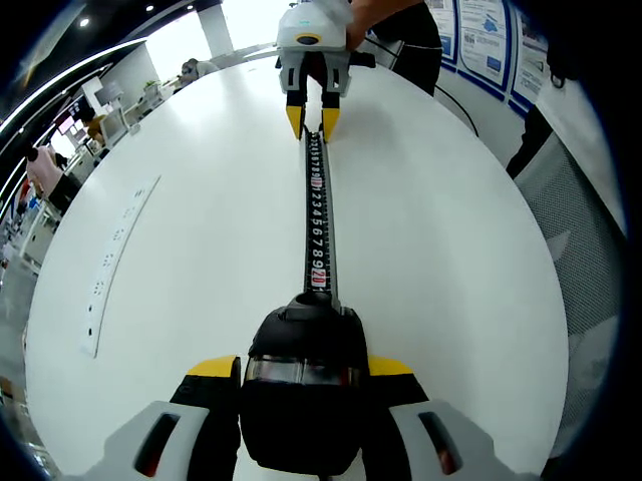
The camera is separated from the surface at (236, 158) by 10.4 inches.
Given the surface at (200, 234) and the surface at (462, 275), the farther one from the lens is the surface at (200, 234).
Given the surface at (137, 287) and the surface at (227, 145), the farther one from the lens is the surface at (227, 145).
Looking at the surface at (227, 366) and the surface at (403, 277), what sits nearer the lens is the surface at (227, 366).
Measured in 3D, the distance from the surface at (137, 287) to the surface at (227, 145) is 9.6 inches.
